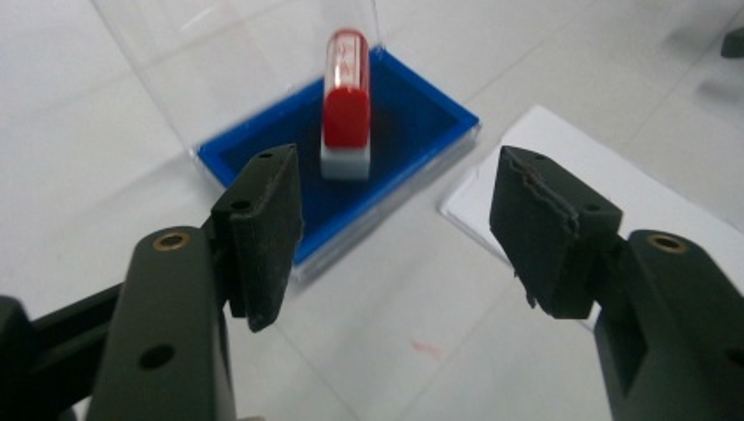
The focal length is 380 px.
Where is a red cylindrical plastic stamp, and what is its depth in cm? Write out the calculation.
Location: (348, 109)
Edge pixels: (345, 28), (345, 178)
Span in the image = 178 - 28 = 150 px
Real span ≈ 7.0 cm
Depth = focal length × real span / span in the image = 380 × 7.0 / 150 = 17.7 cm
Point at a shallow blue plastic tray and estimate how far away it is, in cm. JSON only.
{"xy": [422, 121], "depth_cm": 21.7}
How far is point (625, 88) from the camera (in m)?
0.27
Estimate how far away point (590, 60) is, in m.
0.28
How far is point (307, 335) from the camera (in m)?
0.17
